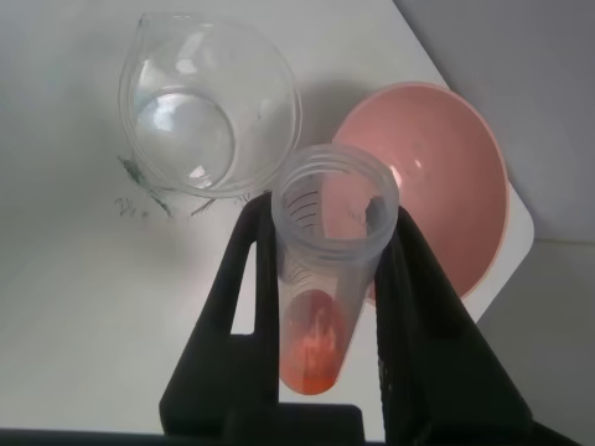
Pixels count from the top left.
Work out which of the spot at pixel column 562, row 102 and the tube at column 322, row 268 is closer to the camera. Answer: The tube at column 322, row 268
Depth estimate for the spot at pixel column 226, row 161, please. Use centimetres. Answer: Approx. 28.0 centimetres
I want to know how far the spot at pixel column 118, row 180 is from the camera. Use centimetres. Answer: Approx. 25.4 centimetres
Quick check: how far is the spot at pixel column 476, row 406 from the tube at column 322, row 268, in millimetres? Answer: Approx. 49 millimetres
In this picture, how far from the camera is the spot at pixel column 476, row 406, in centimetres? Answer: Approx. 6.6 centimetres
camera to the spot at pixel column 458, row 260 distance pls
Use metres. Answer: Approx. 0.297 metres
